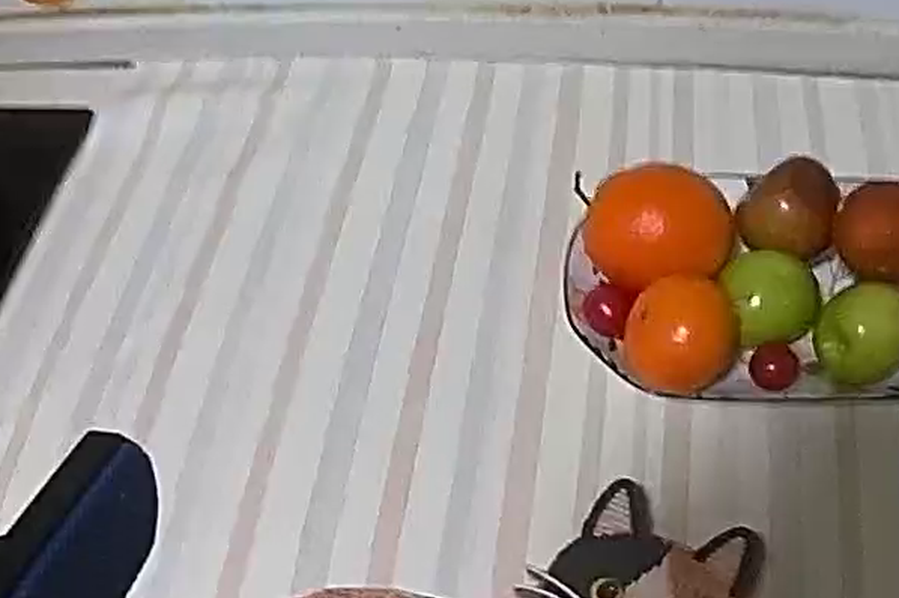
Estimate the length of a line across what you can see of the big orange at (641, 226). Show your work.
True size ≈ 8.1 cm
Endpoints: (584, 238), (730, 209)
Size in the image = √((730 − 584)² + (238 − 209)²) = 149 px
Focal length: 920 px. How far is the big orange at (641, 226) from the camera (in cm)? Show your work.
Distance = focal length × true size ÷ size in the image = 920 × 8.1 ÷ 149 = 50.0 cm
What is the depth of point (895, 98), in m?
0.64
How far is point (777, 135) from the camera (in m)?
0.62
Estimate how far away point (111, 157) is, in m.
0.64
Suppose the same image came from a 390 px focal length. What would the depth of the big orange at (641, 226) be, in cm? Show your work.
Distance = focal length × true size ÷ size in the image = 390 × 8.1 ÷ 149 = 21.2 cm
